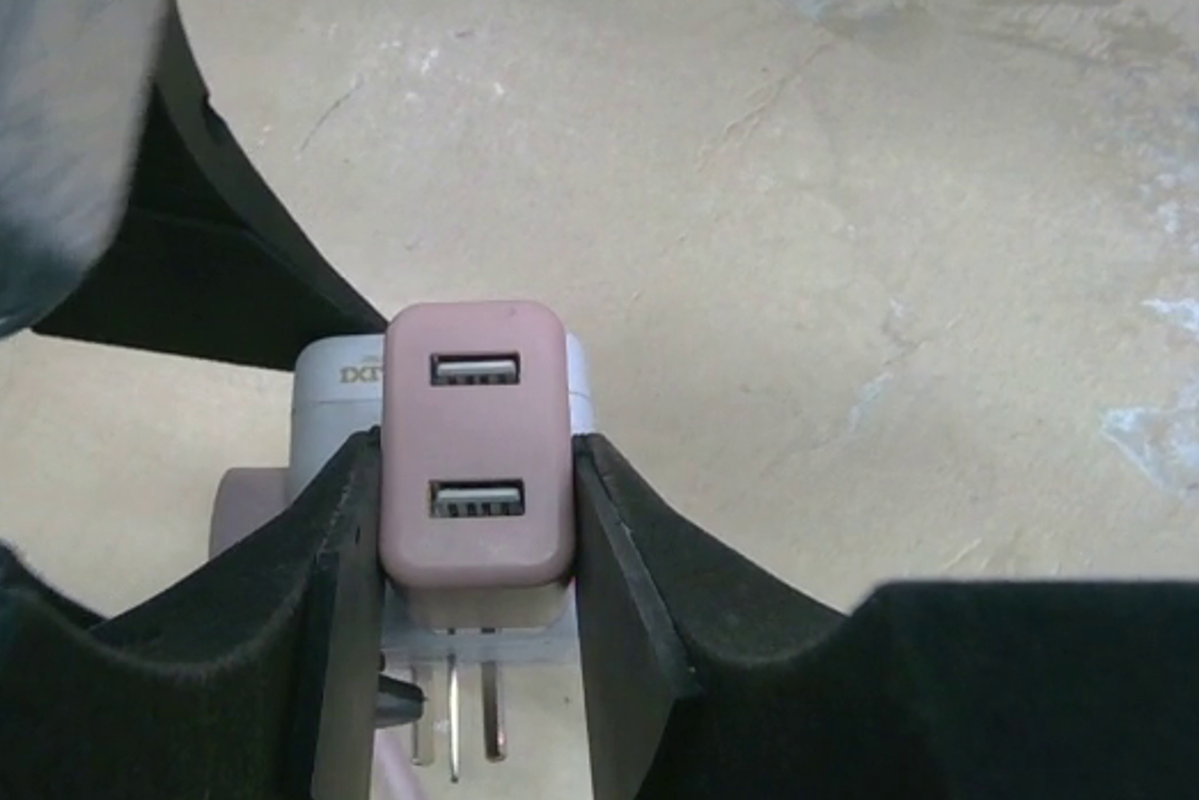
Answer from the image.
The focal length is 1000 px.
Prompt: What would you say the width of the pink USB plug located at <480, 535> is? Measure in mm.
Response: Roughly 25 mm.

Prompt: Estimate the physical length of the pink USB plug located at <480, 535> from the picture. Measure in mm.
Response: Around 45 mm, longest side.

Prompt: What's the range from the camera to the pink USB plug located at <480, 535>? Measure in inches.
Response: Maybe 5.0 in.

